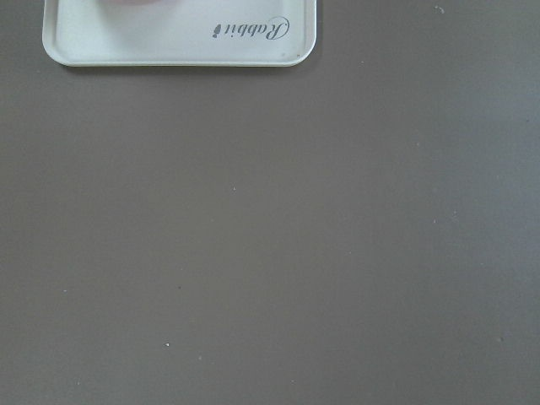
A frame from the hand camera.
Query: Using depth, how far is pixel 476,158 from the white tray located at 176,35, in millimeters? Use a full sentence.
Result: In the real scene, pixel 476,158 and the white tray located at 176,35 are separated by 363 mm, point to point.
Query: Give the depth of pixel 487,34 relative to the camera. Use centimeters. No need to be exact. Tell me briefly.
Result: Pixel 487,34 is at a depth of 45 cm.
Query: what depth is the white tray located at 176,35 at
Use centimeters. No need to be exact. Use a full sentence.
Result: The white tray located at 176,35 is at a depth of 44 cm.
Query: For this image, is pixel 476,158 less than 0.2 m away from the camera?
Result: no
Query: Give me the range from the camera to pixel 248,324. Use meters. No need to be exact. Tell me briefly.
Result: Pixel 248,324 is at a depth of 0.42 m.
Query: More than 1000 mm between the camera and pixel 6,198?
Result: no
